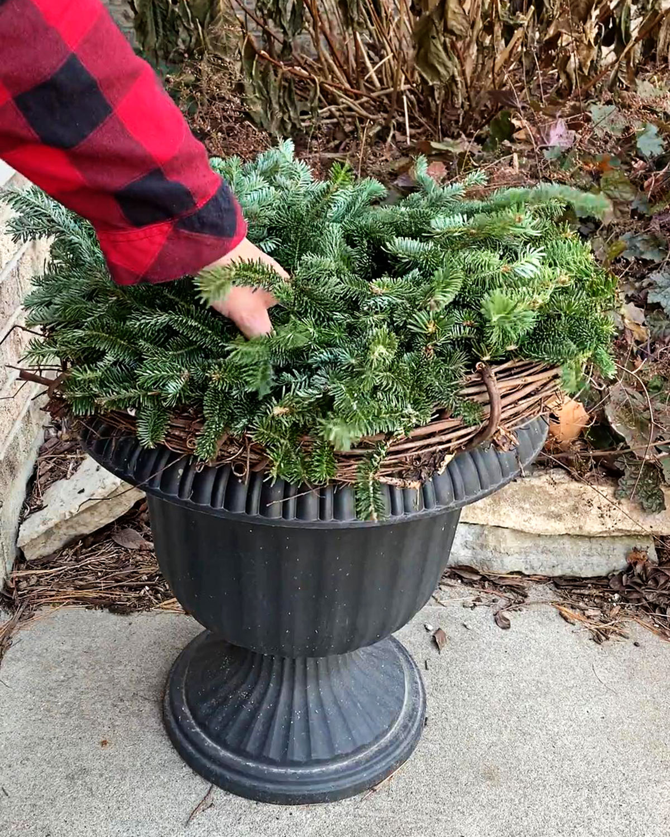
I'm curious how long the ribbed urn base at (295, 719) is. [centimeters] Leave out the unit.
26.0
how far apart the ribbed urn base at (295, 719) and the black urn planter at (300, 614)
[centimeters] Leave out the unit.
19.2
Which object has the greater depth, the ribbed urn base at (295, 719) or the limestone rock at (542, 552)?
limestone rock
